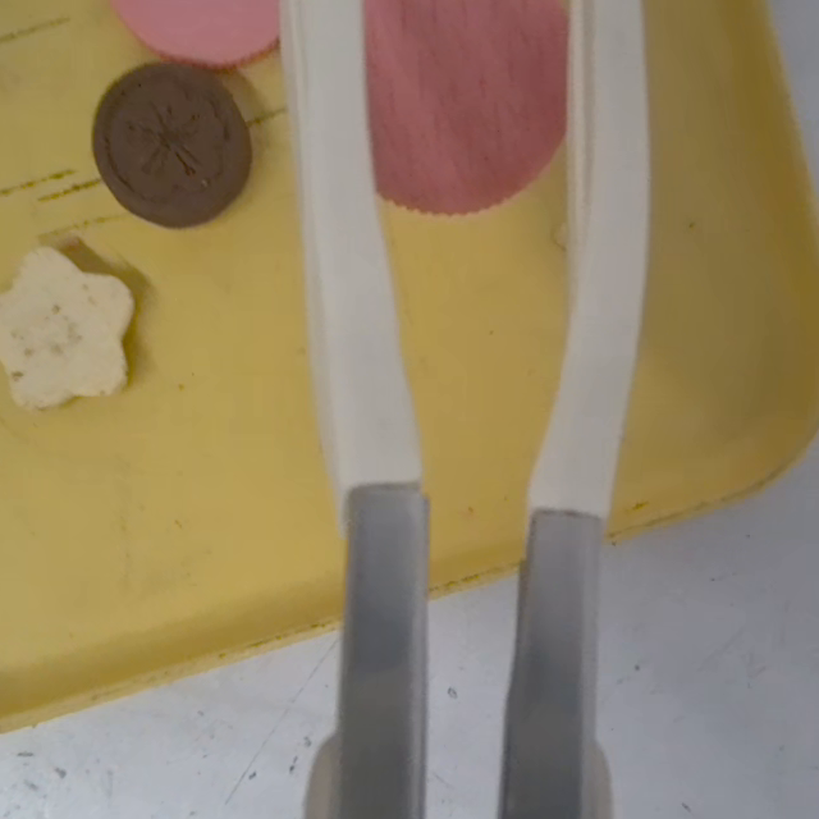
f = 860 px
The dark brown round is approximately 30 millimeters in width.
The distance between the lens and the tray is 180 millimeters.
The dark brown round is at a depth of 175 millimeters.
